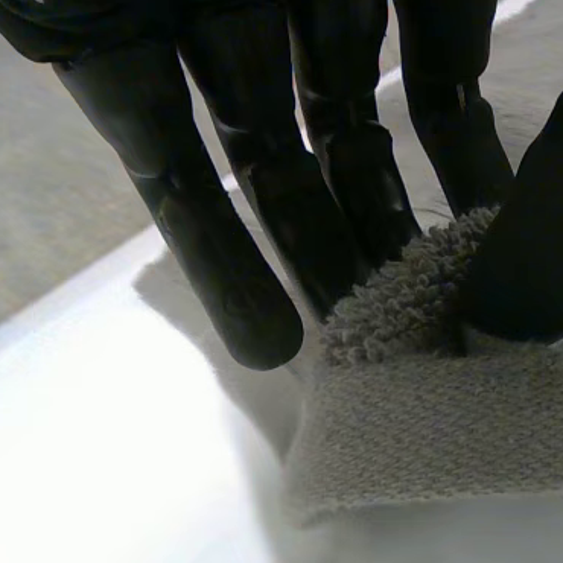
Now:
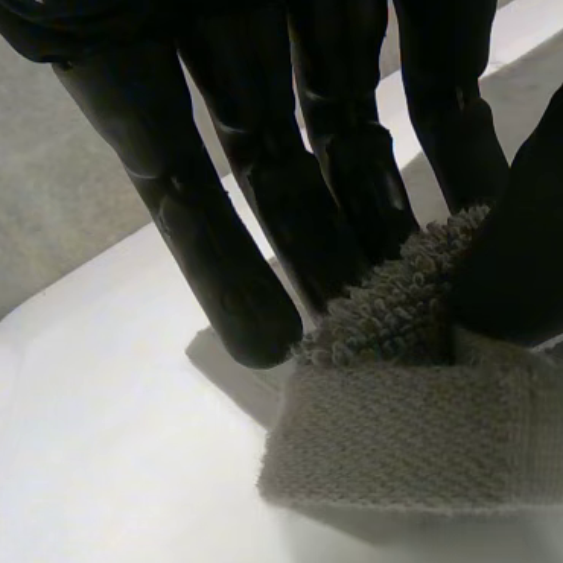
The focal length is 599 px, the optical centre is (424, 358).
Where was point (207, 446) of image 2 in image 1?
[155, 477]
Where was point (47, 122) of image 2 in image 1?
[12, 123]
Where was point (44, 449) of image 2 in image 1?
out of view
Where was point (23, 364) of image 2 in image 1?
out of view
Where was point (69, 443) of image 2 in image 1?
out of view
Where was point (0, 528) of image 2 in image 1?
out of view
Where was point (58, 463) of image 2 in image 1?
out of view
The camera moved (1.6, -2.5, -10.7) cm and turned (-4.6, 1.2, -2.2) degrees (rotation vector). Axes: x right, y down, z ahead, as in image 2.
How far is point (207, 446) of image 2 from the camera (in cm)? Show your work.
In image 1: (155, 477)
Lens distortion: small
With the camera's turn undone = (155, 477) rotated by (4.6, -1.2, 2.2) degrees = (140, 418)
Shift in x = 140 - 207 = -67 px
Pixels from centre = 140 - 424 = -284 px
Depth = (focal length · move right - pixels from centre · move ahead) / shift = (599 · 1.6 - (-284) · (-10.7)) / (-67) = (958.4 - 3038.8) / (-67) = -2080.4 / (-67) = 31.1 cm
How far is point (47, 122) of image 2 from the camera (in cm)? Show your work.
In image 1: (12, 123)
Lens distortion: small
With the camera's turn undone = (12, 123) rotated by (4.6, -1.2, 2.2) degrees = (-12, 44)
Shift in y = 44 - 122 = -78 px
Pixels from centre = 44 - 358 = -314 px
Depth = (focal length · move down - pixels from centre · move ahead) / shift = (599 · (-2.5) - (-314) · (-10.7)) / (-78) = (-1497.5 - 3359.8) / (-78) = -4857.3 / (-78) = 62.3 cm
